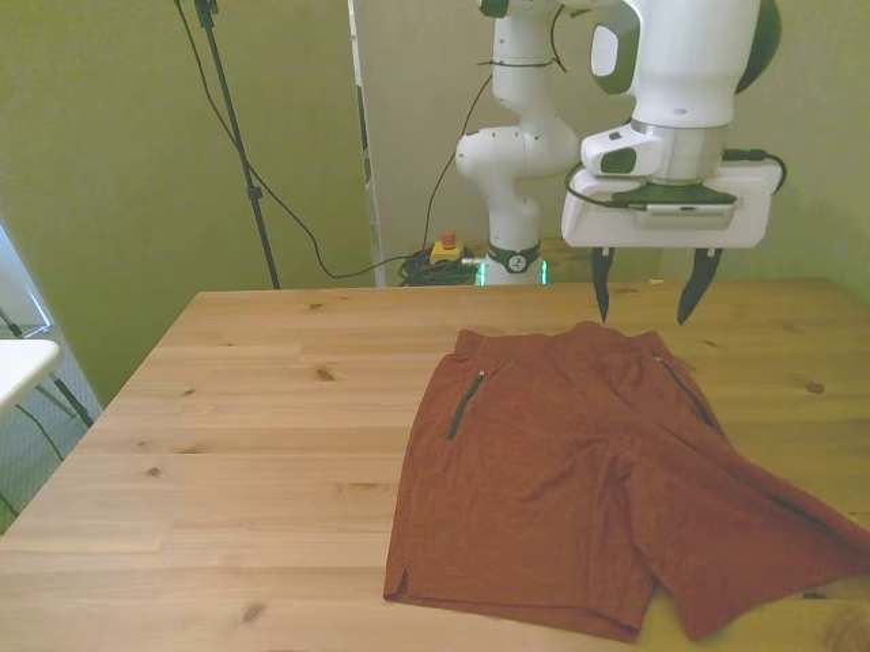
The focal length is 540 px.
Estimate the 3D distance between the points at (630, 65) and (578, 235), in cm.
16.3
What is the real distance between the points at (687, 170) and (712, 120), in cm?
4.5
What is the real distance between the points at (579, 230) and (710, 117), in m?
0.150
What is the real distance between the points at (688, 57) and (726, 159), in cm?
11.9
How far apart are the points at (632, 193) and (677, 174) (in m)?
0.049
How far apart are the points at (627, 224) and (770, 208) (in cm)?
13.3
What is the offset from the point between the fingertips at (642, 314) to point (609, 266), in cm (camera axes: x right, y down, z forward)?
-5.0, -5.0, -3.7
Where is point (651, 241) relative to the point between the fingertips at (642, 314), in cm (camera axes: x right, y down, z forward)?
-1.5, -7.4, -6.4
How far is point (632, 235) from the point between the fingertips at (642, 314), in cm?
10.9
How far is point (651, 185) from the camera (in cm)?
51.9
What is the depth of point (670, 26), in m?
0.443
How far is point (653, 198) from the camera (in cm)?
53.3
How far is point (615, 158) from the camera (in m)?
0.501
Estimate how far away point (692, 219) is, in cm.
53.7
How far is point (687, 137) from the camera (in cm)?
47.4
